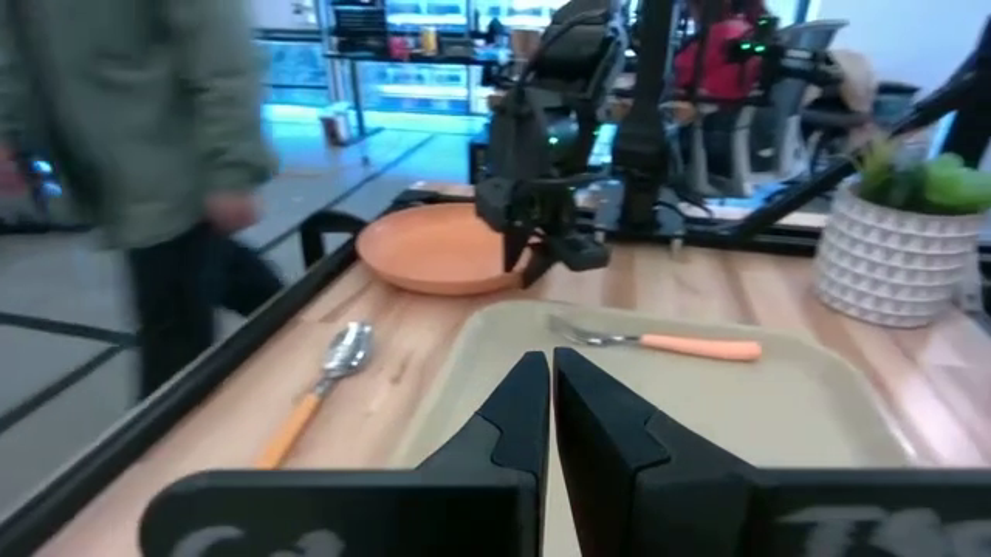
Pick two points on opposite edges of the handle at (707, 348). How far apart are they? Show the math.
Real span: about 11.1 cm
Opposite edges: (639, 343), (760, 352)
Span in pixels = sqrt((760 - 639)^2 + (352 - 343)^2) = 121 px
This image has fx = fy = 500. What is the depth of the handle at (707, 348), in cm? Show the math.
Distance from the camera = focal length * real span / span in pixels = 500 * 11.1 / 121 = 45.9 cm
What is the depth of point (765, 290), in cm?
61.0
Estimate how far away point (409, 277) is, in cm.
57.1
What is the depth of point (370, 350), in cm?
48.8
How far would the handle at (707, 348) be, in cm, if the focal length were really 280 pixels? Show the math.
Distance from the camera = focal length * real span / span in pixels = 280 * 11.1 / 121 = 25.7 cm
